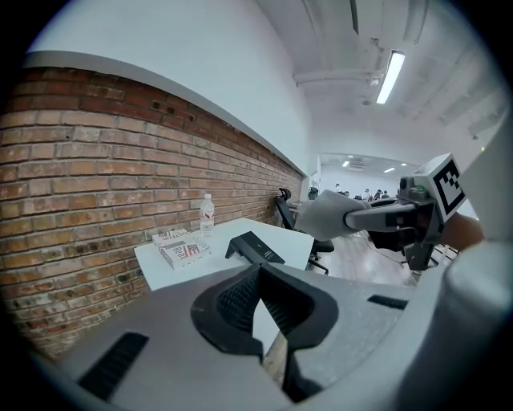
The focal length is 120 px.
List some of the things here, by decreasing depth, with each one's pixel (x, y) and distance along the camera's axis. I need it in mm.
black office chair: [313, 194], 3098 mm
black office chair: [288, 222], 1362 mm
clear plastic bottle: [207, 206], 582 mm
black box: [248, 245], 430 mm

